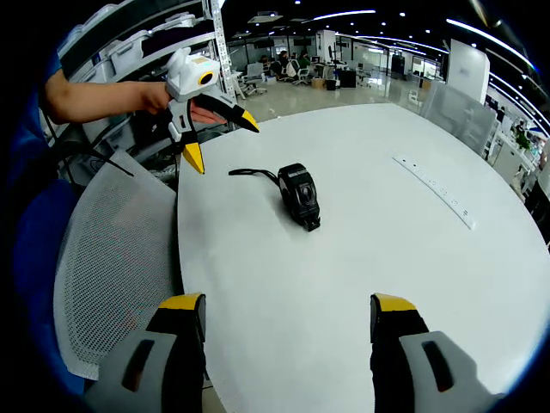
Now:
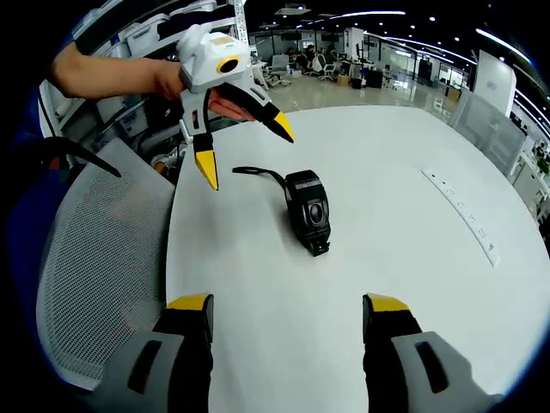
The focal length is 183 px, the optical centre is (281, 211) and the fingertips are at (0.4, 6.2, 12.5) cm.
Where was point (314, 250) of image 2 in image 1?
[308, 226]
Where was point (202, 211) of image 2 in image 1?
[204, 209]
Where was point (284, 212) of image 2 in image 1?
[280, 201]
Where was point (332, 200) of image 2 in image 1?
[317, 187]
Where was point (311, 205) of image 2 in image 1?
[302, 187]
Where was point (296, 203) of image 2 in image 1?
[290, 189]
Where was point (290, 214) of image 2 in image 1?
[285, 201]
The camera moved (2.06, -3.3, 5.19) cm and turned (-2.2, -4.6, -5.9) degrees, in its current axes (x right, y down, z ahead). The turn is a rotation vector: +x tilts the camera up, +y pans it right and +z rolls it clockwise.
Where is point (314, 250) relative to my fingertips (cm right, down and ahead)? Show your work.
In image 1: (308, 226)
Lens distortion: small
Corrected for the turn = (308, 226) rotated by (2.2, 4.6, 5.9) degrees = (322, 223)
Parallax in y = 223 - 250 = -27 px
Pixels from centre = 223 - 211 = 12 px
Depth = (focal length × move down - pixels from centre × move ahead) / parallax = (183 × (-3.3) - 12 × 5.19) / (-27) = (-603.9 - 62.28) / (-27) = -666.18 / (-27) = 24.7 cm
Right of the camera ≈ 4.5 cm
Down from the camera ≈ 5.5 cm
Offset = (right, down, depth) - fingertips = (4.5, 5.5, 24.7) - (0.4, 6.2, 12.5) = (4.1, -0.7, 12.2) cm
Between the fingers? no
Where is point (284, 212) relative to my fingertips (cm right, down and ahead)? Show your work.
In image 1: (280, 201)
Lens distortion: too large to triangulate
Estimated depth ≈ 30.1 cm
Right of the camera = (x - centre x) × depth / focal length = (284 - 281) × 30.1 / 183 = 0.5 cm
Down from the camera = (y - centre y) × depth / focal length = (212 - 211) × 30.1 / 183 = 0.2 cm
Offset = (right, down, depth) - fingertips = (0.5, 0.2, 30.1) - (0.4, 6.2, 12.5) = (0.1, -6.0, 17.6) cm
Between the fingers? no
